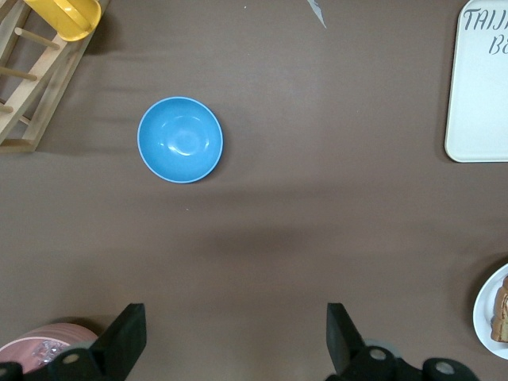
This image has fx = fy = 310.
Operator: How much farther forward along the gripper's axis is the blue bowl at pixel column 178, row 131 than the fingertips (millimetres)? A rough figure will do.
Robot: 364 millimetres or so.
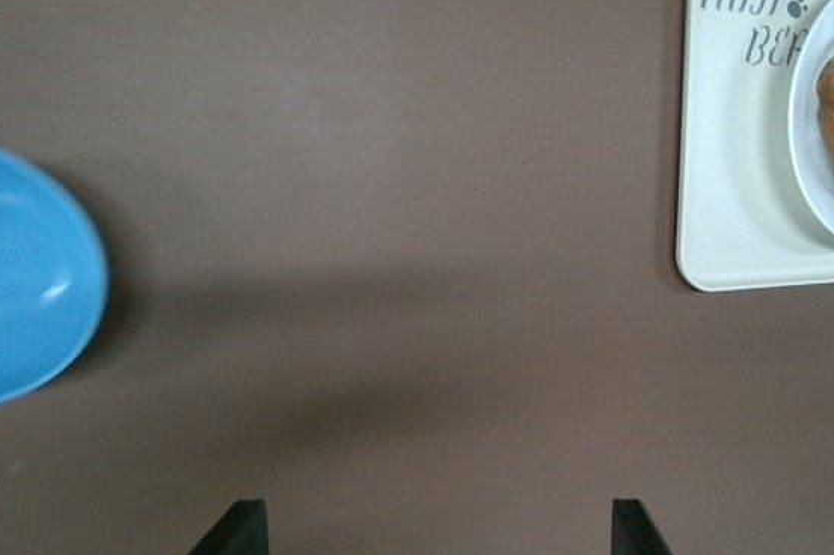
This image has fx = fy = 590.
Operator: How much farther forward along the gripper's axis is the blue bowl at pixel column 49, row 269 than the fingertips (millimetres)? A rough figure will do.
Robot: 168 millimetres or so.
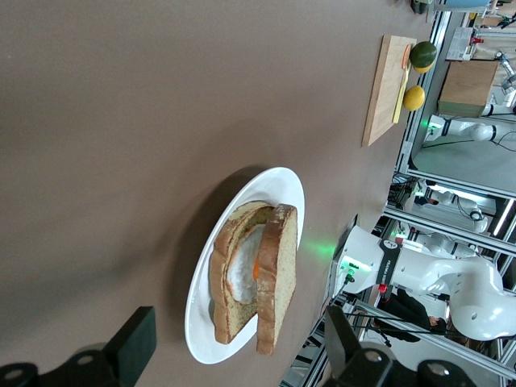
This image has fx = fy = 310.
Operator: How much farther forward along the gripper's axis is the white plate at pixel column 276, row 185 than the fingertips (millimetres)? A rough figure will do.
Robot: 199 millimetres or so.
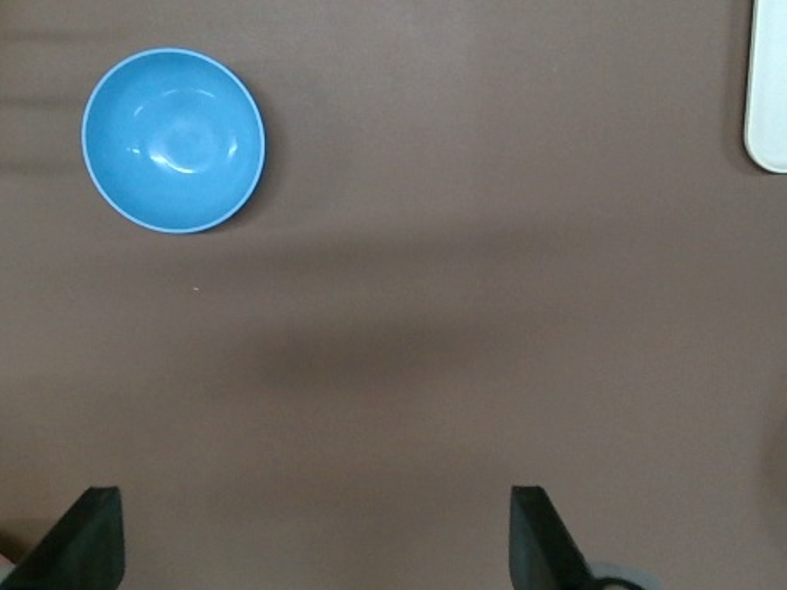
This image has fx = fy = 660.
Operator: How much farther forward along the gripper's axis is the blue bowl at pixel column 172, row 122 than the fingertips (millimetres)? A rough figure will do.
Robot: 362 millimetres or so.
